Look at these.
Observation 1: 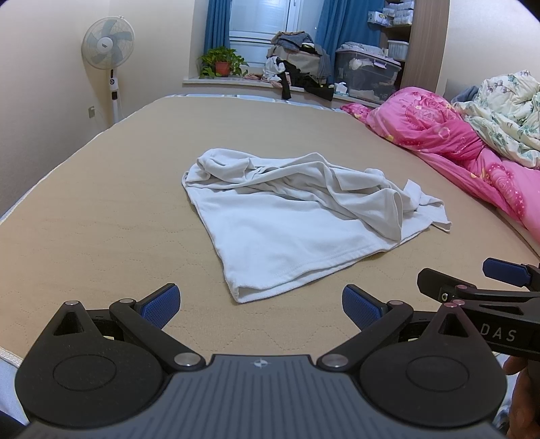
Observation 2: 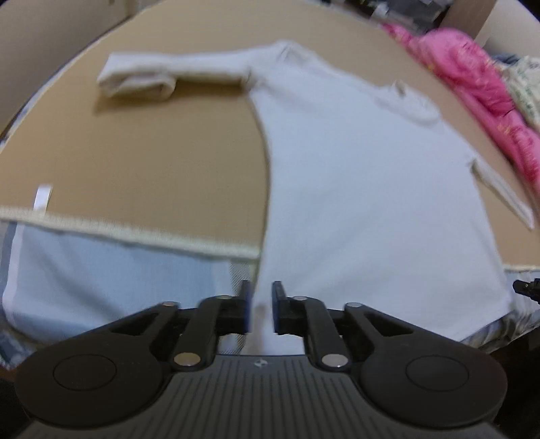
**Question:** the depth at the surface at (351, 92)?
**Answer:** ~40.0 centimetres

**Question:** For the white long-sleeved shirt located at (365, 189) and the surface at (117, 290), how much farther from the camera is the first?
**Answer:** ~11.1 centimetres

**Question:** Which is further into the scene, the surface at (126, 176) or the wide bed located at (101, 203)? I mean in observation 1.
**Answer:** the surface at (126, 176)

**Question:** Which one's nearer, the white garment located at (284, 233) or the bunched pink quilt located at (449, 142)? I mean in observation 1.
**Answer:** the white garment

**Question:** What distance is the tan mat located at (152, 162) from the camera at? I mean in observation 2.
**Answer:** ~24.7 centimetres

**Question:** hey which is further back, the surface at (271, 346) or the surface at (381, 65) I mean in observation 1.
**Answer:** the surface at (381, 65)

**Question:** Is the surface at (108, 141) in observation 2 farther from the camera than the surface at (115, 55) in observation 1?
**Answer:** no

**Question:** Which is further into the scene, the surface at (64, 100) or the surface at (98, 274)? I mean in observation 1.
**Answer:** the surface at (64, 100)

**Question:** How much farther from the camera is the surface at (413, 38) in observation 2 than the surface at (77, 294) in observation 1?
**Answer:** 67.4 centimetres

